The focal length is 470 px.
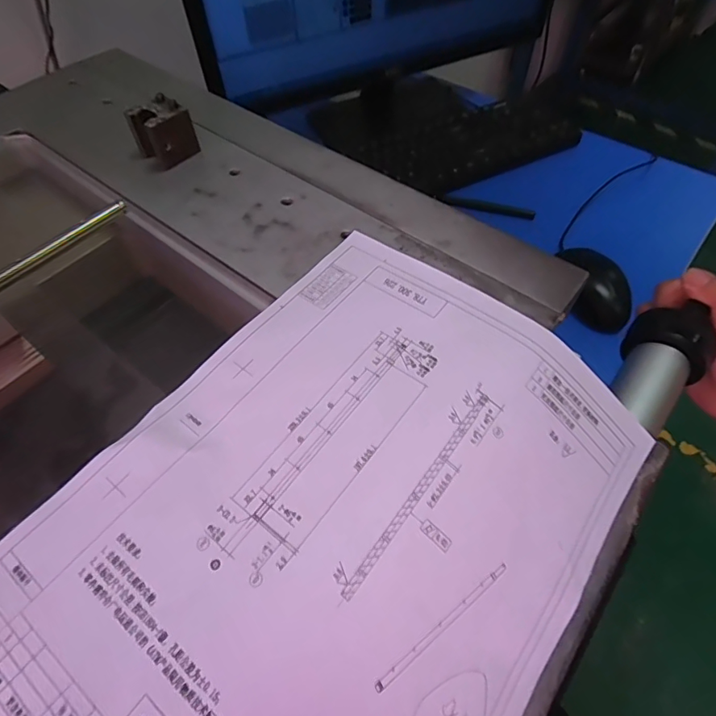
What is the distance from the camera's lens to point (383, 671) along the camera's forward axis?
0.172m

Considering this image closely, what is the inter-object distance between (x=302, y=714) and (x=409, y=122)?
68.6 cm

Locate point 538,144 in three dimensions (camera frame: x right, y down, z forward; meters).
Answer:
(0.245, -0.290, 0.639)

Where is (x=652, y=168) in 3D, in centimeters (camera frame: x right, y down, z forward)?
(39.0, -25.0, 62.2)

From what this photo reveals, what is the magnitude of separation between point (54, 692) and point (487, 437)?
0.615ft

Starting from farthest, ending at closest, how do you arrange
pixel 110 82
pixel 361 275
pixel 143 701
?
pixel 110 82
pixel 361 275
pixel 143 701

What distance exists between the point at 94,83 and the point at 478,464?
425 millimetres

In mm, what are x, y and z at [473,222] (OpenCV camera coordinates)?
(72, -84, 294)

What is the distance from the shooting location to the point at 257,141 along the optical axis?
340 mm

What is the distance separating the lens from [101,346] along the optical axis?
0.242 metres

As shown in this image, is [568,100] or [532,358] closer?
[532,358]

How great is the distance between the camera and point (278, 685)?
0.532 ft

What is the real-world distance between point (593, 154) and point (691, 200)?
137 mm

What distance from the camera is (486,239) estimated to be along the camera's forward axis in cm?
28.5

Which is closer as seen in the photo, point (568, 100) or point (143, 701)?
point (143, 701)

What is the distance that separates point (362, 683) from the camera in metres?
0.168

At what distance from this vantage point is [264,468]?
20.5 cm

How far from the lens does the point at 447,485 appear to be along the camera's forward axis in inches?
7.93

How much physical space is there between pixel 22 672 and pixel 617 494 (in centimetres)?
25.8

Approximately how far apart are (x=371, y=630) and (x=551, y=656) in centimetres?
8.4

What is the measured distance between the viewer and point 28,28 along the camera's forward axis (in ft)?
2.003

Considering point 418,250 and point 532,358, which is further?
point 418,250

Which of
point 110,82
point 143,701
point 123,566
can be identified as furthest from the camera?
point 110,82
